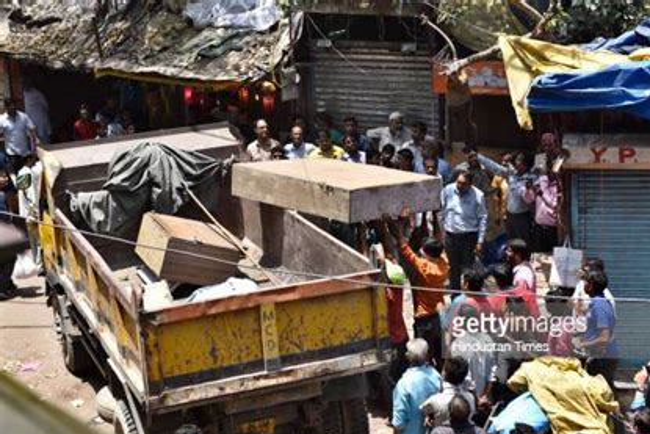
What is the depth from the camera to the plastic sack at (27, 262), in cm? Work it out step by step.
Edge pixels: (26, 249), (26, 279)
True size across the view ≈ 30.6 cm
Apparent size = 279 − 249 = 30 px
Focal length ≈ 1070 px
Distance from the camera = focal length × true size / apparent size = 1070 × 30.6 / 30 = 1091.4 cm
